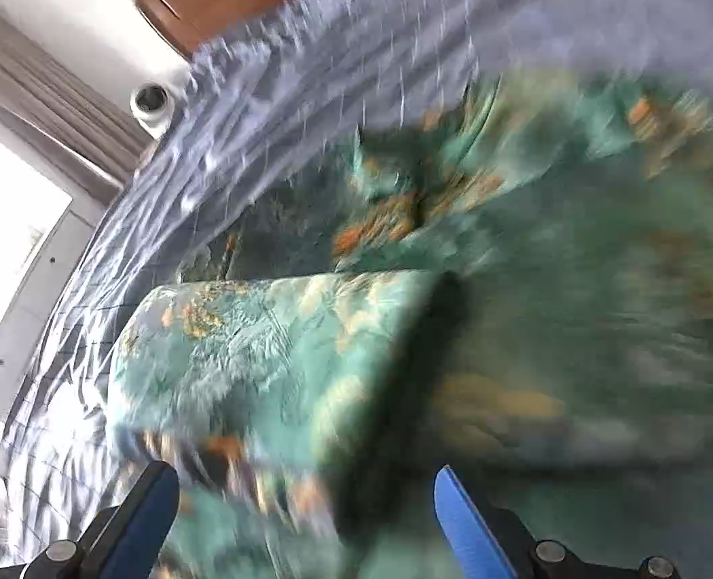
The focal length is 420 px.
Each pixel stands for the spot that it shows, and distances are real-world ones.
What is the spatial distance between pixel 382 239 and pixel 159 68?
7.426 ft

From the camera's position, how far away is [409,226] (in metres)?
0.31

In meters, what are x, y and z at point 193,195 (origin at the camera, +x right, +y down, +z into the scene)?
(-0.276, -0.171, 0.680)

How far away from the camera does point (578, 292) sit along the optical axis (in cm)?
18.6

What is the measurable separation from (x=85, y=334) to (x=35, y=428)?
0.670 feet

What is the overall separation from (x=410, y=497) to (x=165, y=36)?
216.1 cm

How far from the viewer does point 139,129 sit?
2220 millimetres

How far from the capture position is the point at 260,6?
4.750 feet

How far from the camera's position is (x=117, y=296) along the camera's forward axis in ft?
1.79

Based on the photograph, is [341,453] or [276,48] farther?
[276,48]

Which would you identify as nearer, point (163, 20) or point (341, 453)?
point (341, 453)

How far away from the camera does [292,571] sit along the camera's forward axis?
0.602 ft

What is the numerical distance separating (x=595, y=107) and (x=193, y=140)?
0.94 metres

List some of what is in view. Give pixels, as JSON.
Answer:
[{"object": "sleeve", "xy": [259, 351]}]

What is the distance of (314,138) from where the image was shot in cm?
53.2

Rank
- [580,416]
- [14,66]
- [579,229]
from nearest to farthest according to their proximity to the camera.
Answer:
[580,416] → [579,229] → [14,66]

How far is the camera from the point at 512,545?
7.2 cm

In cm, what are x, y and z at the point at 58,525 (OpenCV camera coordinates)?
(-36.7, 28.4, 35.9)
